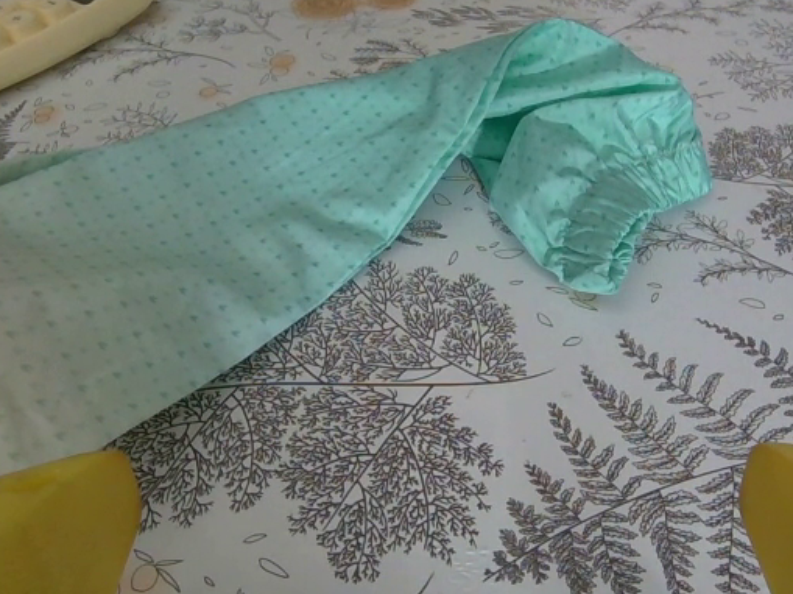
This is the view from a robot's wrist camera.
<question>How far away from the viewer does the little yellow calculator sit in mm? Just the number.</question>
<answer>318</answer>
<question>Please give the horizontal and the vertical move that line up the jaws with the little yellow calculator. I need it in mm.</question>
<answer>left by 219, then up by 53</answer>
